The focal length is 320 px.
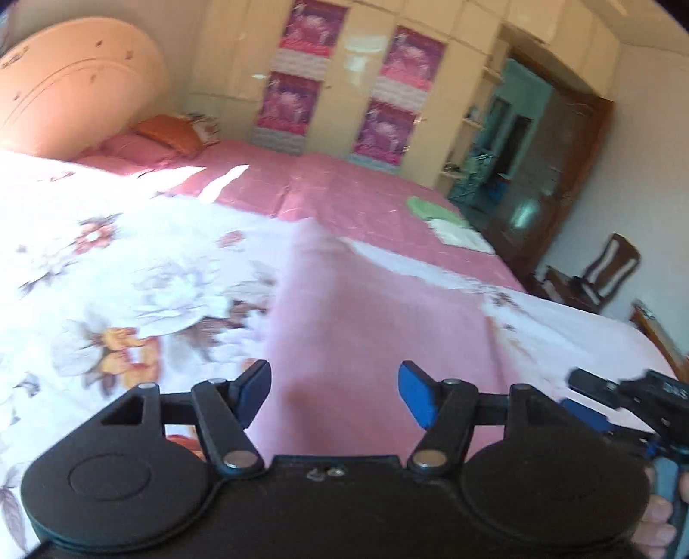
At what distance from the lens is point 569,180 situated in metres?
2.104

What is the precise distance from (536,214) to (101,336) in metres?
3.184

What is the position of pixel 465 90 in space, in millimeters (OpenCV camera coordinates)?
(929, -1482, 1871)

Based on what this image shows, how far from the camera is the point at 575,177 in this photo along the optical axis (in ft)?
6.667

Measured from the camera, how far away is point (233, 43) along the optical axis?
1.604m

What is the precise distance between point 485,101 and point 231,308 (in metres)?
2.859

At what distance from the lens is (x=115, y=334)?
0.191m

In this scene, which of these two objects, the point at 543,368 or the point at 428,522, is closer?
the point at 428,522

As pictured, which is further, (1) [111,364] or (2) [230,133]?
(2) [230,133]

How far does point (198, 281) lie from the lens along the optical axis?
0.261 meters

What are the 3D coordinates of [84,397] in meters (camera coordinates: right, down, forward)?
(-0.158, 0.065, 0.147)

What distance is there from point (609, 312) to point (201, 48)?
11.199 feet

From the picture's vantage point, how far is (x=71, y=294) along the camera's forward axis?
19.9 centimetres

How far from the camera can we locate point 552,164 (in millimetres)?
2305

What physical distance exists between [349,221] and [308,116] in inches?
54.30

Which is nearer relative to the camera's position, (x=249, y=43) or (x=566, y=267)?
(x=249, y=43)

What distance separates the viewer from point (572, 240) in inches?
84.76

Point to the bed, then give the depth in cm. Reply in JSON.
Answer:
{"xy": [344, 189], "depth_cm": 133.2}
